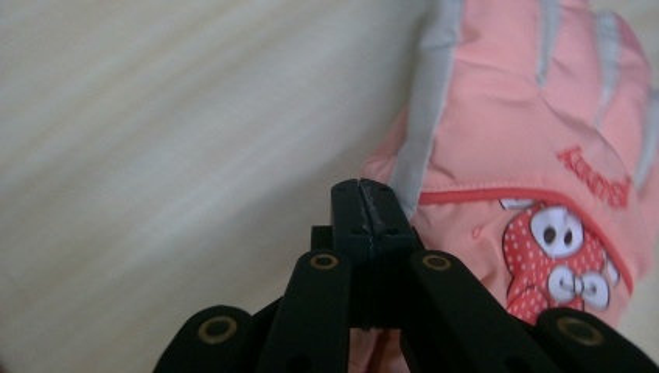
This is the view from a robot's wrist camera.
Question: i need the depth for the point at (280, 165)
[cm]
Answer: approximately 13.6 cm

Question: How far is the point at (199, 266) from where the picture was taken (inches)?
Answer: approximately 5.1 in

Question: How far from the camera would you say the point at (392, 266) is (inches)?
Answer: approximately 3.2 in

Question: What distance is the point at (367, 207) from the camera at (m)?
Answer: approximately 0.091 m

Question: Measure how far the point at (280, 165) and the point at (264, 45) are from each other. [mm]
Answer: approximately 52 mm

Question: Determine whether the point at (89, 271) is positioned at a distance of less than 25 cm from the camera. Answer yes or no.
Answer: yes

